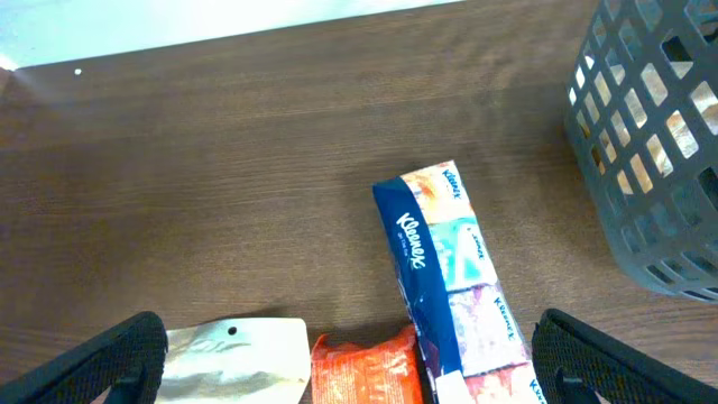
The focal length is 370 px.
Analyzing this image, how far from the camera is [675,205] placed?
0.705ft

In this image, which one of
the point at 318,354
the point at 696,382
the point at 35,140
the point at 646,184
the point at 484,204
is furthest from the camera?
the point at 35,140

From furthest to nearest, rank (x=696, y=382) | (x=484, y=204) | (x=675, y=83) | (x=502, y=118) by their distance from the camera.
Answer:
(x=502, y=118), (x=484, y=204), (x=675, y=83), (x=696, y=382)

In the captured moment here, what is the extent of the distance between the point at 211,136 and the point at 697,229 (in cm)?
43.4

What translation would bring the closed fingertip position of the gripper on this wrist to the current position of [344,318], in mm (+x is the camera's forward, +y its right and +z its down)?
(223, -13, 66)

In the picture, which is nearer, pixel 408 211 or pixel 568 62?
pixel 408 211

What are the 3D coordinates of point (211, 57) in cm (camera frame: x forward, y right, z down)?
(47.8, -19.7, -19.2)

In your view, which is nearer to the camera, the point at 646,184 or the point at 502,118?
the point at 646,184

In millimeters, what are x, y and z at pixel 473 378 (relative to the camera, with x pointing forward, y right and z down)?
(237, 74, 114)

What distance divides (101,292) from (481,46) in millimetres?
488

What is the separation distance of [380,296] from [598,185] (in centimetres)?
21.2

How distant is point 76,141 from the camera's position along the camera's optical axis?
44.8 cm

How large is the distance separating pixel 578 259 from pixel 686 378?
0.28m

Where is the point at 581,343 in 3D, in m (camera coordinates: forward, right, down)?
(0.080, 0.049, 0.031)

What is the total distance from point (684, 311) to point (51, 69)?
0.78m

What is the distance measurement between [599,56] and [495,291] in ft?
0.63

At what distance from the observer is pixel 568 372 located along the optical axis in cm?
8.5

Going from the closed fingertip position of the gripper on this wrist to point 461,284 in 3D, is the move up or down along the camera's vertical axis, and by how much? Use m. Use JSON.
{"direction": "down", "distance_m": 0.023}

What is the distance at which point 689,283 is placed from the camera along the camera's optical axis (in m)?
0.23

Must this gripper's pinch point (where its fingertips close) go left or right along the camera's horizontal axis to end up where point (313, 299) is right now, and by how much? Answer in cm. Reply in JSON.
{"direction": "left", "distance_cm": 4.2}

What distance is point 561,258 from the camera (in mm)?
315

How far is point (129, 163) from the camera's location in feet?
1.39

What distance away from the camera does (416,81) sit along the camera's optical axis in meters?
0.42

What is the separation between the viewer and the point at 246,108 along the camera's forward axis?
0.43 metres

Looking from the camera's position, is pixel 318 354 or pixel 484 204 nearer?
pixel 318 354

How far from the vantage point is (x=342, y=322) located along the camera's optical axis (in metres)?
0.32

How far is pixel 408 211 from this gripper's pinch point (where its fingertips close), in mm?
198
